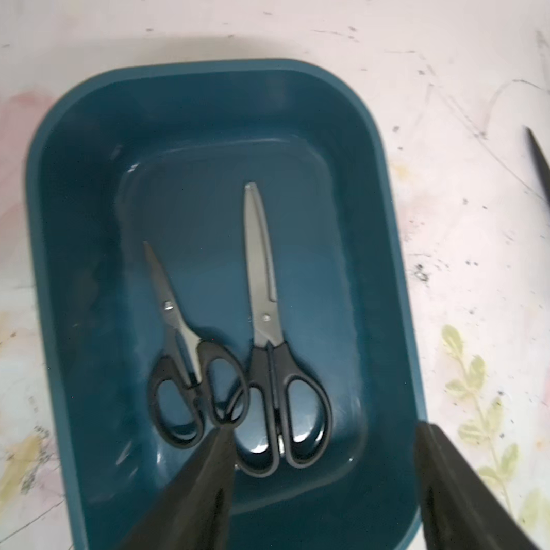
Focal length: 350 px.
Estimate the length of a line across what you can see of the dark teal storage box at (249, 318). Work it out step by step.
Actual size ≈ 16.7 cm
Endpoints: (44, 345), (408, 298)
Apparent size = √((408 − 44)² + (345 − 298)²) = 367 px
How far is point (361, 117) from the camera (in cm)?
18.0
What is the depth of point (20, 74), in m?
0.208
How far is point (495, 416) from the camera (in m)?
0.257
